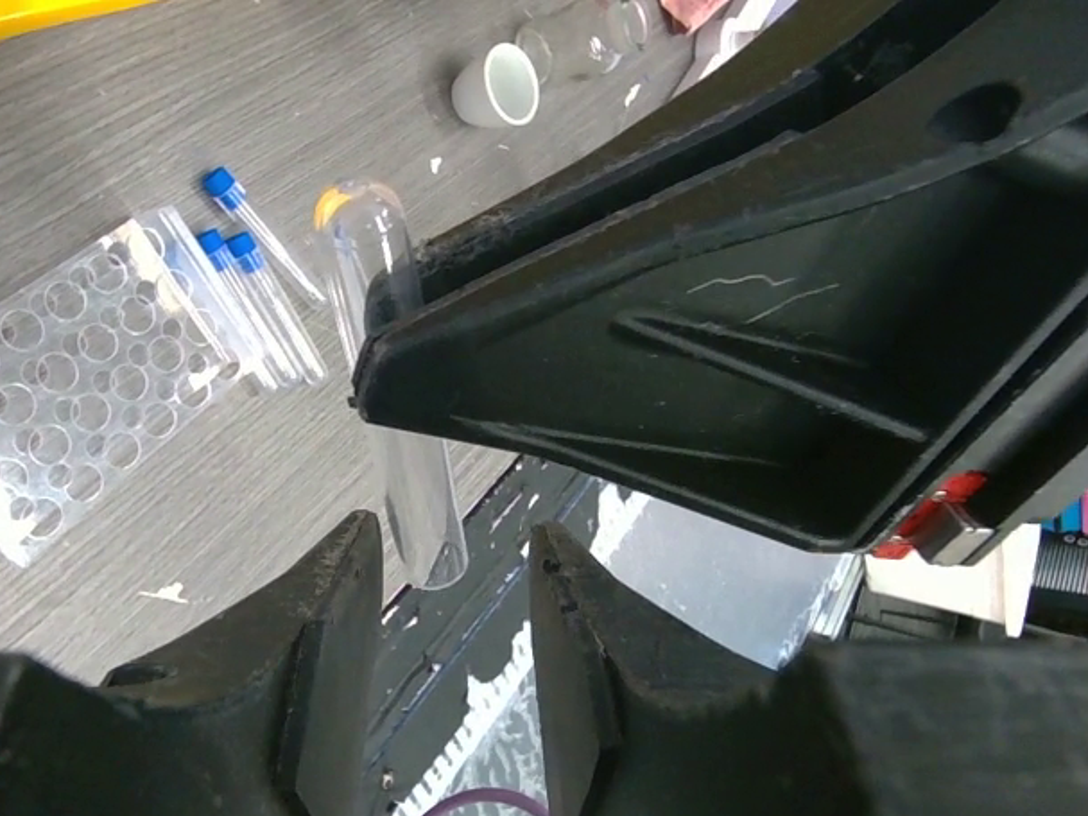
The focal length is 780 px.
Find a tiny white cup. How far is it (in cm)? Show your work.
Location: (493, 85)
Edges: (454, 85), (538, 85)
Size in pixels = 538 - 454 = 84 px
Actual size ≈ 5.2 cm
Distance from the camera = focal length * actual size / size in pixels = 780 * 5.2 / 84 = 48.3 cm
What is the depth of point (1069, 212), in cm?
9.3
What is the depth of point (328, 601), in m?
0.098
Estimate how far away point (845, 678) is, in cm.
3.4
